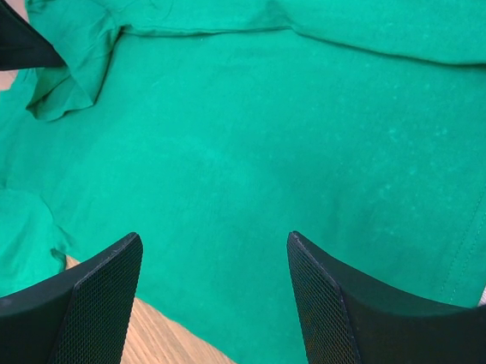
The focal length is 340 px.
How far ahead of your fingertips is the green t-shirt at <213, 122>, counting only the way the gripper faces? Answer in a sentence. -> Ignoring sideways offset, the green t-shirt at <213, 122> is ahead of the fingertips along the approach axis by 168 mm.
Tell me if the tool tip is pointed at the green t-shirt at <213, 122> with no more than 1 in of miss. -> No
